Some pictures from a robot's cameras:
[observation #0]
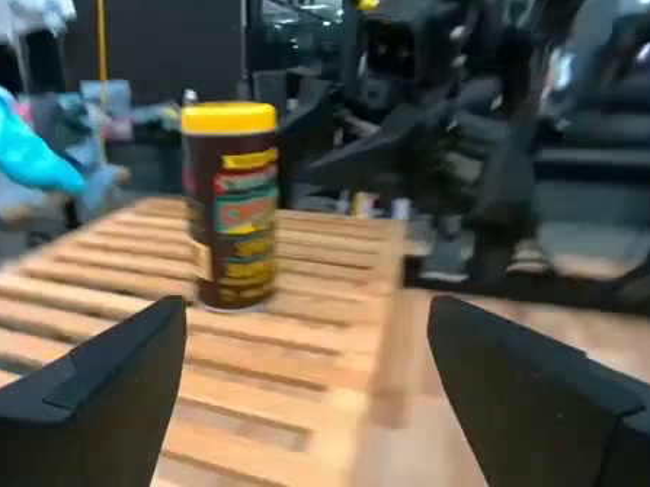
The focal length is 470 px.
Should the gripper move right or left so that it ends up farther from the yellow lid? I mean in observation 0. Right.
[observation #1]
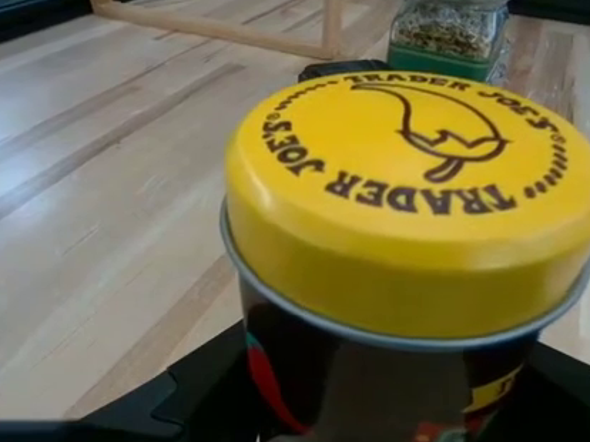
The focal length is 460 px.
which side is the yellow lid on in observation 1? Right.
